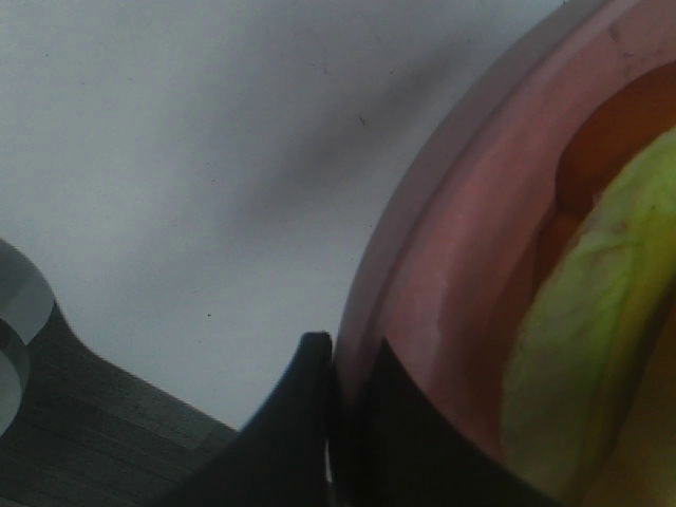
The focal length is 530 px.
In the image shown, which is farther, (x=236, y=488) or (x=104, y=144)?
(x=104, y=144)

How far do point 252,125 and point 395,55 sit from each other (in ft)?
0.246

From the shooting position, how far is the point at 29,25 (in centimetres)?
19.7

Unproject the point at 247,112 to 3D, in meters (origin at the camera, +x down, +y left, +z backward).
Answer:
(-0.053, 0.040, -0.234)

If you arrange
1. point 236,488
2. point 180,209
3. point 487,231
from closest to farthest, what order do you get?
point 236,488 → point 487,231 → point 180,209

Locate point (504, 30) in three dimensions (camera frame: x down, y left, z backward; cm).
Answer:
(-10.0, -8.3, -26.3)

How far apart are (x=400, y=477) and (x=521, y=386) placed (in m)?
0.067

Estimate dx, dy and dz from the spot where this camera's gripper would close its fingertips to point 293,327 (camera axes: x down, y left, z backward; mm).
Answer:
(19, 23, -156)

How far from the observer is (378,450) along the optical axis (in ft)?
0.251

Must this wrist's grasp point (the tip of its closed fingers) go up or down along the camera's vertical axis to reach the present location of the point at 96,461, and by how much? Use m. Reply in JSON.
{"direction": "down", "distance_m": 0.392}

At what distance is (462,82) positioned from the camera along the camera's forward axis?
0.264m

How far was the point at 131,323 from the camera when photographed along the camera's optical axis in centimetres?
24.7

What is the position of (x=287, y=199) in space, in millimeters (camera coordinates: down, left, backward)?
(-16, 24, -253)

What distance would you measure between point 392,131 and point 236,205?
8.4 cm

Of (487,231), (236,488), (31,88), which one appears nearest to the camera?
(236,488)

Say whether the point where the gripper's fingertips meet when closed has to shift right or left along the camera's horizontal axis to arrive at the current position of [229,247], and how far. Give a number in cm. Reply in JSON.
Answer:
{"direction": "left", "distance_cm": 5.2}

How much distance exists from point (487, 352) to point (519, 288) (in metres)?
0.018

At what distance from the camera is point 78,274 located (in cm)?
23.2

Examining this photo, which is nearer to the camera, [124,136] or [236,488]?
[236,488]

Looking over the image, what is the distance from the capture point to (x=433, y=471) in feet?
0.217

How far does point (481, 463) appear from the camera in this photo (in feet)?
0.226

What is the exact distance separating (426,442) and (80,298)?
0.674 feet

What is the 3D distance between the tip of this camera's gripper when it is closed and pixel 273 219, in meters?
0.142

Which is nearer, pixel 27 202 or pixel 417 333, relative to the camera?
pixel 417 333

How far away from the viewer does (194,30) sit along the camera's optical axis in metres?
0.216

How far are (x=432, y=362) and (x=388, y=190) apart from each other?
15.0 cm

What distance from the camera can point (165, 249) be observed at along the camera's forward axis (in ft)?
0.791
